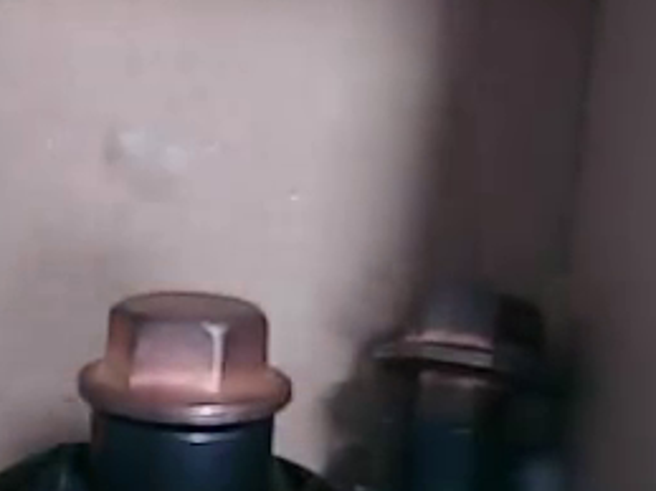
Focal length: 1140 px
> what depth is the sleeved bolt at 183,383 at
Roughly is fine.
Maybe 12 cm.
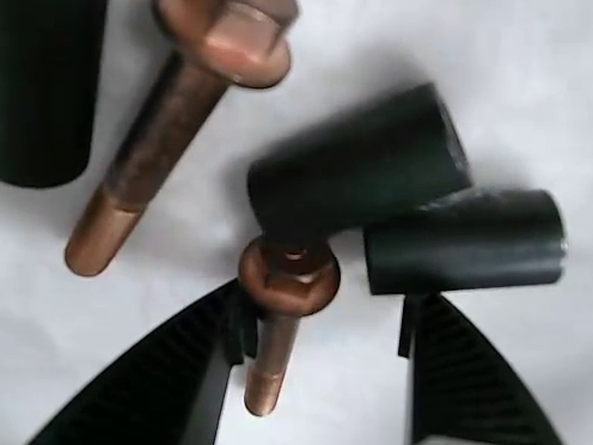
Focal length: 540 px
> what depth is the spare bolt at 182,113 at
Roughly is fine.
Maybe 9 cm.
